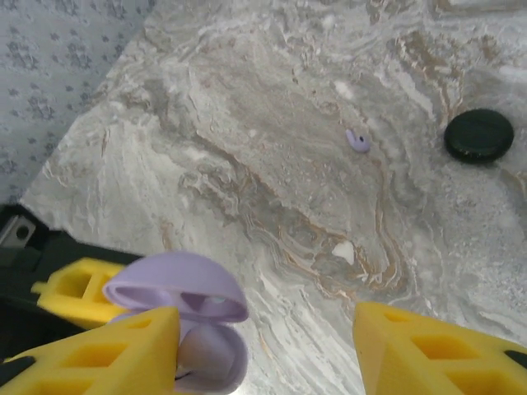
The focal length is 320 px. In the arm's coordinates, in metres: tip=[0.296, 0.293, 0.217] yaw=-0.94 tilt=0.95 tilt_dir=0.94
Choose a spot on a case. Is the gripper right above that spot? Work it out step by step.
Case: pixel (193, 333)
Where the gripper would land: (367, 337)
Gap right in the image ≈ -0.025 m
Gap up in the image ≈ -0.003 m
Image right, in the arm's axes = (cos(yaw), sin(yaw)) = (cos(-0.94), sin(-0.94)) = (0.590, -0.808)
Image up, in the arm's axes = (-sin(yaw), cos(yaw)) = (0.808, 0.590)
Move = gap right × image right + gap up × image up = -0.025 × (0.590, -0.808) + (-0.003) × (0.808, 0.590) = (-0.017, 0.018) m
Goal = tip + move = (0.296, 0.293) + (-0.017, 0.018) = (0.279, 0.311) m
Distance to move = √((-0.017)² + 0.018²) = 0.025 m
Lined up (within 0.02 m)? 0.025 ≥ 0.02, so no
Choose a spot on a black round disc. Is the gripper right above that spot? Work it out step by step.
Black round disc: pixel (478, 134)
Where the gripper would land: (367, 337)
Gap right in the image ≈ 0.115 m
Gap up in the image ≈ 0.149 m
Image right, in the arm's axes = (cos(yaw), sin(yaw)) = (cos(-0.94), sin(-0.94)) = (0.590, -0.808)
Image up, in the arm's axes = (-sin(yaw), cos(yaw)) = (0.808, 0.590)
Move = gap right × image right + gap up × image up = 0.115 × (0.590, -0.808) + 0.149 × (0.808, 0.590) = (0.188, -0.005) m
Goal = tip + move = (0.296, 0.293) + (0.188, -0.005) = (0.484, 0.288) m
Distance to move = √(0.188² + (-0.005)²) = 0.188 m
Lined up (within 0.02 m)? 0.188 ≥ 0.02, so no
